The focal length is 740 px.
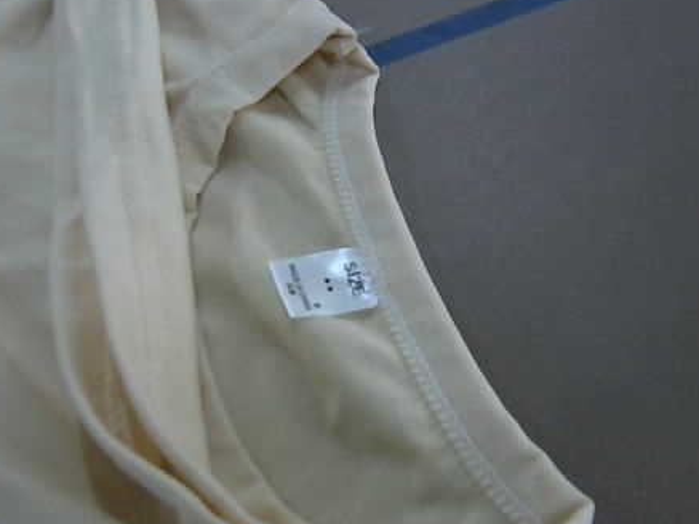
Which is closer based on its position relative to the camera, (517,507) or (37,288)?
(517,507)

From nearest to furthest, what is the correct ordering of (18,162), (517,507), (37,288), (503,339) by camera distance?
(517,507), (503,339), (37,288), (18,162)

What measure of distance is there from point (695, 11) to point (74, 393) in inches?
8.53

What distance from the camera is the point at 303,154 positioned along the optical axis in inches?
8.85

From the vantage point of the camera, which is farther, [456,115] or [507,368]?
[456,115]

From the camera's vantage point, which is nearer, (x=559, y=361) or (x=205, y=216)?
(x=559, y=361)

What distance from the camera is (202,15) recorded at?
0.260m

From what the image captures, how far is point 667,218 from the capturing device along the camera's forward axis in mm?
201

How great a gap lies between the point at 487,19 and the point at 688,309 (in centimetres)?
11.8

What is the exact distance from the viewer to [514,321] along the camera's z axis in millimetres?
194

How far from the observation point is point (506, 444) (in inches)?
6.91

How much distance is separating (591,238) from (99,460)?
0.461 feet

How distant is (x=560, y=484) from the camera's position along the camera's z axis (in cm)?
16.9

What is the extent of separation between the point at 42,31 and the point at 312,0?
98mm

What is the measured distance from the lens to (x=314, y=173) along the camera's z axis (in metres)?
0.221

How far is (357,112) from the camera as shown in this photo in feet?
0.754

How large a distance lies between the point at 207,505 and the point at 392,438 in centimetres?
4.6

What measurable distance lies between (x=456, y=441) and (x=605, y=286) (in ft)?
0.193

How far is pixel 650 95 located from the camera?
22.2 centimetres

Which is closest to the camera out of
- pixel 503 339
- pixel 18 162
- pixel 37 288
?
pixel 503 339

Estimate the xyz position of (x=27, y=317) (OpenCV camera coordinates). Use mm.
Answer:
(-89, 15, 211)

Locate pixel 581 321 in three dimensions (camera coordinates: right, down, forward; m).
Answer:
(0.061, 0.016, 0.191)

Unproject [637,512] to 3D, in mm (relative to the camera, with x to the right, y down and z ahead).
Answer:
(67, 58, 166)
